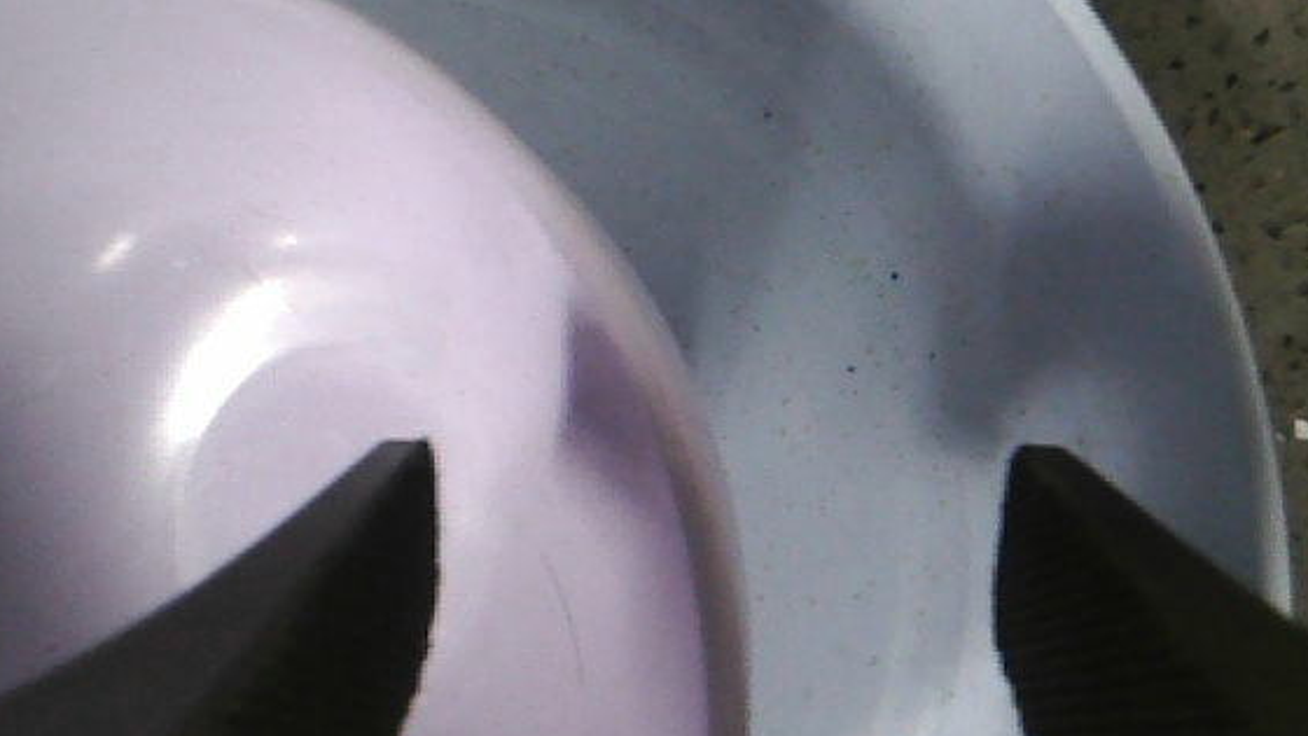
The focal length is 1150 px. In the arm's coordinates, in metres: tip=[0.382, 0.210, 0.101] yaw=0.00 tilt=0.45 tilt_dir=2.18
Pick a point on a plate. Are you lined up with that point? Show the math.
Plate: at (879, 164)
Spot straight below the gripper: (729, 531)
Error right in the picture ≈ 0.013 m
Error up in the picture ≈ 0.039 m
Picture right, in the arm's axes = (cos(yaw), sin(yaw)) = (cos(0.00), sin(0.00)) = (1.000, 0.000)
Picture up, in the arm's axes = (-sin(yaw), cos(yaw)) = (0.000, 1.000)
Move = error right × picture right + error up × picture up = 0.013 × (1.000, 0.000) + 0.039 × (0.000, 1.000) = (0.013, 0.039) m
New position = tip + move = (0.382, 0.210) + (0.013, 0.039) = (0.395, 0.249) m
Distance to move = √(0.013² + 0.039²) = 0.041 m
Lined up (within 0.02 m)? 0.041 ≥ 0.02, so no
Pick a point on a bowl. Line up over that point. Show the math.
Bowl: at (272, 253)
Spot straight below the gripper: (729, 531)
Error right in the picture ≈ -0.065 m
Error up in the picture ≈ 0.027 m
Picture right, in the arm's axes = (cos(yaw), sin(yaw)) = (cos(0.00), sin(0.00)) = (1.000, 0.000)
Picture up, in the arm's axes = (-sin(yaw), cos(yaw)) = (0.000, 1.000)
Move = error right × picture right + error up × picture up = -0.065 × (1.000, 0.000) + 0.027 × (0.000, 1.000) = (-0.065, 0.027) m
New position = tip + move = (0.382, 0.210) + (-0.065, 0.027) = (0.317, 0.237) m
Distance to move = √((-0.065)² + 0.027²) = 0.070 m
Lined up before moving (within 0.02 m)? 0.070 ≥ 0.02, so no
